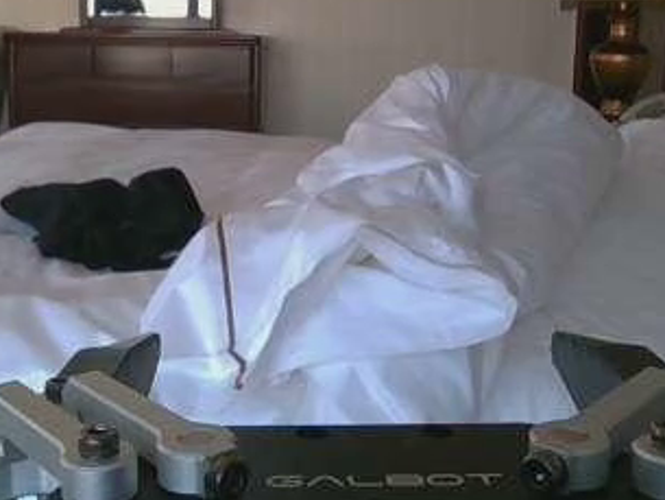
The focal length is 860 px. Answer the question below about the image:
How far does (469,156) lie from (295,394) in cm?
56.6

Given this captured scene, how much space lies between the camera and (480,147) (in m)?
1.211

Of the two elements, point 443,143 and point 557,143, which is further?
point 557,143

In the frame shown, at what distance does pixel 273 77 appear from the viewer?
4291 mm

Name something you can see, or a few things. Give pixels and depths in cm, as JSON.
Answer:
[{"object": "duvet", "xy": [417, 210], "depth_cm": 74.6}, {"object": "clothes", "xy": [107, 219], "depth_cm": 113.5}]

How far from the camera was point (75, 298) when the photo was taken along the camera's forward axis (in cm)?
89.4

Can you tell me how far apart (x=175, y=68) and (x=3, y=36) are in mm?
788

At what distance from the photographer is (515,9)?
166.78 inches

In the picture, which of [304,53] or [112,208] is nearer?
[112,208]

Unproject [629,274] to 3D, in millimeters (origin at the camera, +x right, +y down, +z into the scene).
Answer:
(413, 31, 1221)

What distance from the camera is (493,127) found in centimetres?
123.7

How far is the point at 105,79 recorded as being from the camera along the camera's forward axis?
3.801 meters

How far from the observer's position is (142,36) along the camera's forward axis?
3.758m

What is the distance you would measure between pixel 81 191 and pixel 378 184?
1.780 ft

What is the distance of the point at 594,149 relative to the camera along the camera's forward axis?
57.59 inches

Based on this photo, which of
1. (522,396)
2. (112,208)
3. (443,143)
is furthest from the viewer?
(112,208)

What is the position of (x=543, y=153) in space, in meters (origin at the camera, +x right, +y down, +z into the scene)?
(0.320, -0.147, 1.306)

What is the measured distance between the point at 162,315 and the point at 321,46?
11.999 feet
